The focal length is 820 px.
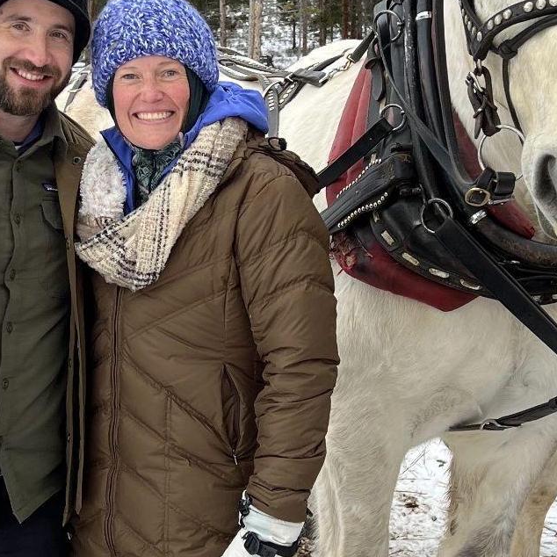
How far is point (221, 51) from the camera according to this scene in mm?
4502

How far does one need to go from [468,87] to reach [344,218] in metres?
0.52

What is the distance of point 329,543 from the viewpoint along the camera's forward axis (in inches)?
92.7

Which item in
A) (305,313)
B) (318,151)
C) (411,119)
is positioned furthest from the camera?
(318,151)

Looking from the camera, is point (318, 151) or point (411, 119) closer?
point (411, 119)

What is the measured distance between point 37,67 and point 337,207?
78cm

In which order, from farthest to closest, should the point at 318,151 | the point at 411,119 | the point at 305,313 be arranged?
the point at 318,151, the point at 411,119, the point at 305,313

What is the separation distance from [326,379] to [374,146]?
67 cm

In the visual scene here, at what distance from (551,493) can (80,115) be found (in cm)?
275

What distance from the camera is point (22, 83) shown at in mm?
1801

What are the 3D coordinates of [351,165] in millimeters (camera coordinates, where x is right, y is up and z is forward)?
(191, 294, 2100)

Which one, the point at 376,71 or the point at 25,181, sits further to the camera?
the point at 376,71

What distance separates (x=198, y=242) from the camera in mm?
1706

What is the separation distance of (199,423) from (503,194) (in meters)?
0.80

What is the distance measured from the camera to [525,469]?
7.91 ft

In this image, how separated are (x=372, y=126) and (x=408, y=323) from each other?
0.51m

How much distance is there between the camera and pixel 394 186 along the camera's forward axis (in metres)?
1.94

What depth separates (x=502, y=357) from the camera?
2.07 meters

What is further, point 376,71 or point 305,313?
point 376,71

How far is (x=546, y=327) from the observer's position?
1.87 meters

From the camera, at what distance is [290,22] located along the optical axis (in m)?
27.7

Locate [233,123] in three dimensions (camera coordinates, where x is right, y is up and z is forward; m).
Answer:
(-0.10, 0.34, 1.75)

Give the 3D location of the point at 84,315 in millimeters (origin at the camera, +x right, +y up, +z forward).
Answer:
(-430, -80, 1866)
